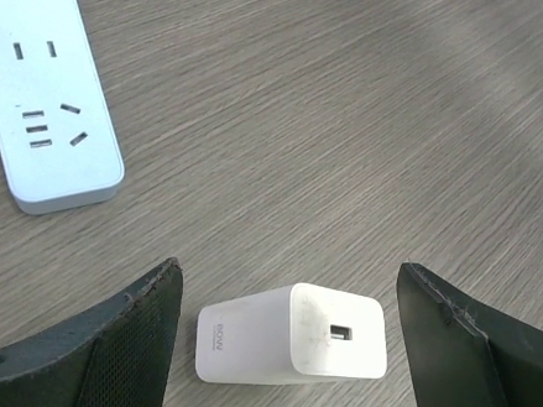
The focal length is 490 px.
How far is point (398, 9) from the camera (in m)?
0.356
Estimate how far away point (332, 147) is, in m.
0.286
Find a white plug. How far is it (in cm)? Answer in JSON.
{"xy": [302, 332], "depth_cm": 16.5}
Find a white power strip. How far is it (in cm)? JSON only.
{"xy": [38, 76], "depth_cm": 20.4}
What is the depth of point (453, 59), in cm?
35.9
